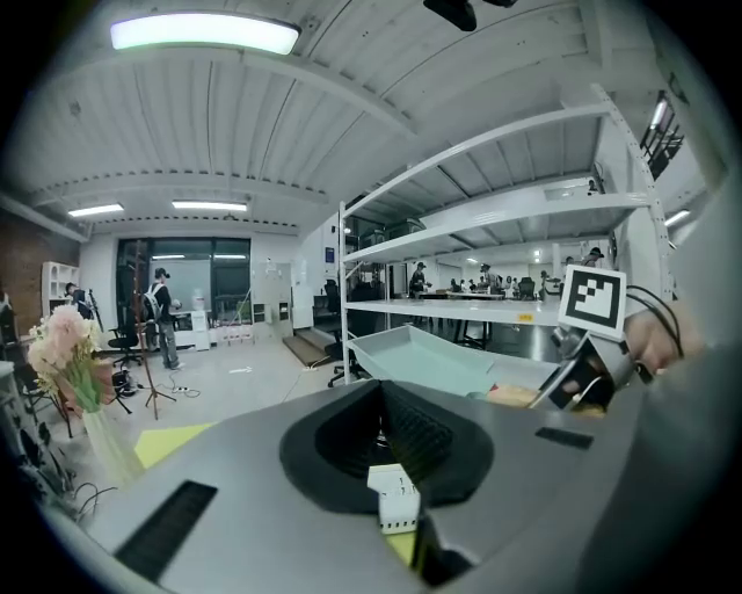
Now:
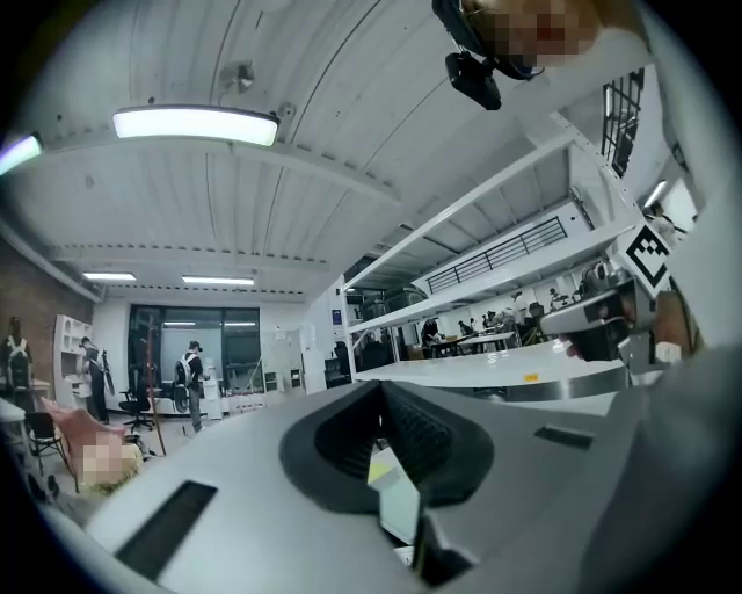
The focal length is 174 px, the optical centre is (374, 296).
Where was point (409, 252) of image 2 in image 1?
[419, 181]
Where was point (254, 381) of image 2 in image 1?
[242, 312]
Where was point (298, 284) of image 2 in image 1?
[293, 215]
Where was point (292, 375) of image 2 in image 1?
[281, 308]
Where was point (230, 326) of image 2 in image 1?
[219, 258]
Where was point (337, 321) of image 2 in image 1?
[330, 259]
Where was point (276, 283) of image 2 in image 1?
[270, 212]
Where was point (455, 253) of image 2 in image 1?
[465, 195]
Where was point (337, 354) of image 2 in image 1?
[327, 291]
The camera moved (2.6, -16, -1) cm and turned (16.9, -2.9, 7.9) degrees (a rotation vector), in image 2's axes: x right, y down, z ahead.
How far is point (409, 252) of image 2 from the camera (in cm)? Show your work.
Match in image 1: (419, 181)
Lens distortion: too large to triangulate
Depth ≈ 124.8 cm
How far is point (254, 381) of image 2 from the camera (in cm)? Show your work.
Match in image 1: (242, 312)
Lens distortion: too large to triangulate
Depth ≈ 339.8 cm
